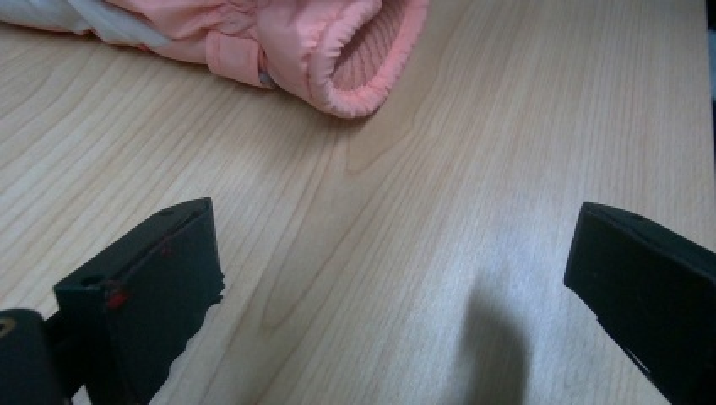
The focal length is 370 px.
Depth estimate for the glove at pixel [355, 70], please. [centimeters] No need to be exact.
15
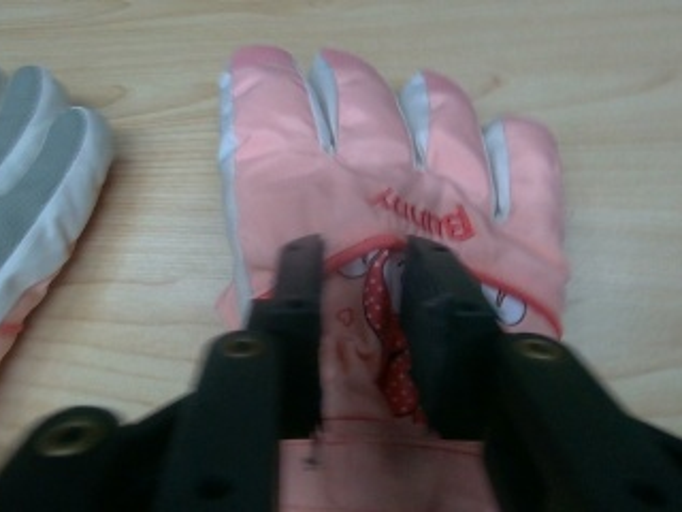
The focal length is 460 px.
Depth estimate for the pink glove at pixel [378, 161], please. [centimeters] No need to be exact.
14
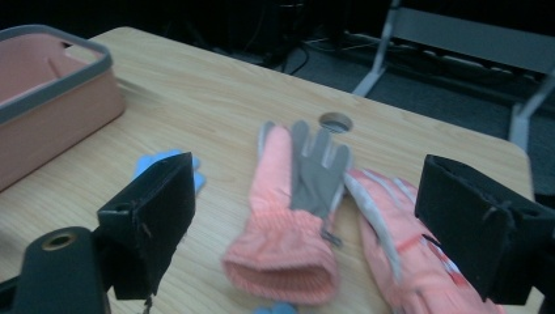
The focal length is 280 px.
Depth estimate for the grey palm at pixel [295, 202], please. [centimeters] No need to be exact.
27
